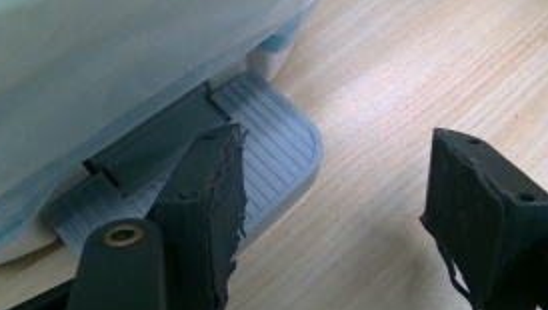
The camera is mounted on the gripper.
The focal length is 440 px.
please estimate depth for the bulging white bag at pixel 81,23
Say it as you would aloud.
Sixty-eight millimetres
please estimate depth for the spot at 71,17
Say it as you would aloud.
Sixty-seven millimetres
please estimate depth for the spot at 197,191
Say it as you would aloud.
Seventy-two millimetres
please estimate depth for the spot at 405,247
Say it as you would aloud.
One hundred fourteen millimetres
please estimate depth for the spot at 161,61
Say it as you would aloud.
Eighty-five millimetres
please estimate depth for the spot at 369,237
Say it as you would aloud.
One hundred seventeen millimetres
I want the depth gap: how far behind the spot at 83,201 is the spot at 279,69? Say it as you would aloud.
Twenty-five millimetres
